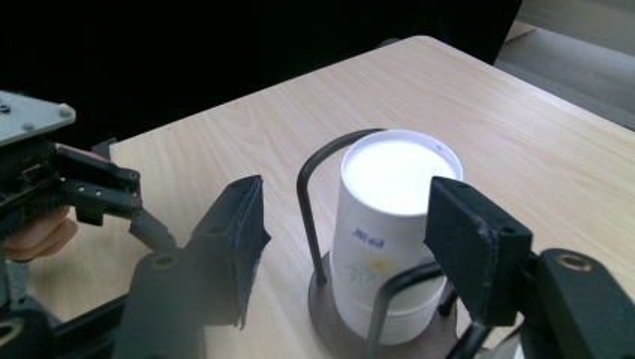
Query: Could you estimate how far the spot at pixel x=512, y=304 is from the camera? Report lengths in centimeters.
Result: 7.1 cm
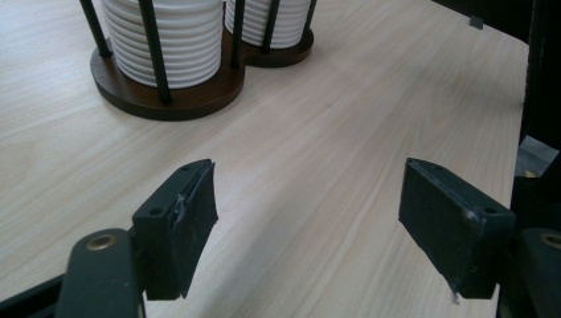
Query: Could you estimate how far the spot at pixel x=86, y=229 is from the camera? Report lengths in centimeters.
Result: 13.6 cm
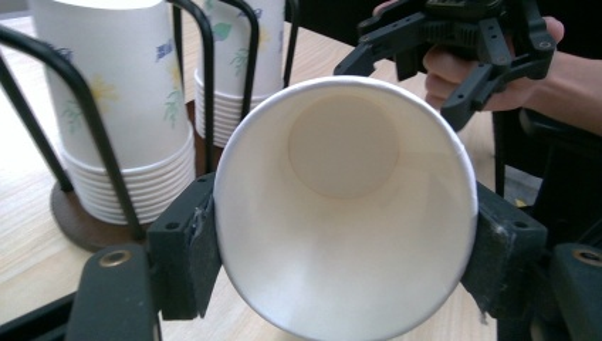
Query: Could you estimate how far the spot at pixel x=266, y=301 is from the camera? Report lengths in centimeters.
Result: 8.4 cm
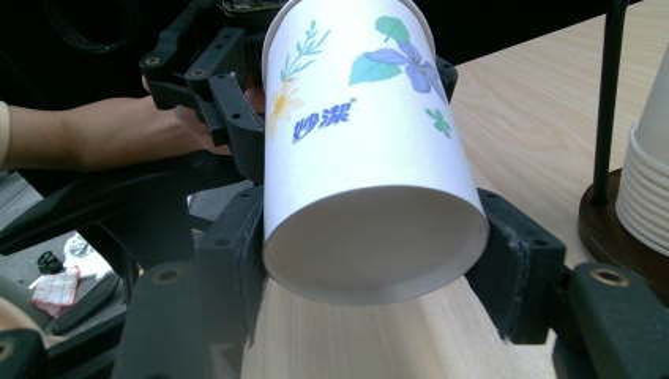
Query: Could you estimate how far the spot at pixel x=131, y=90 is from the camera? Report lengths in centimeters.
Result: 100.9 cm
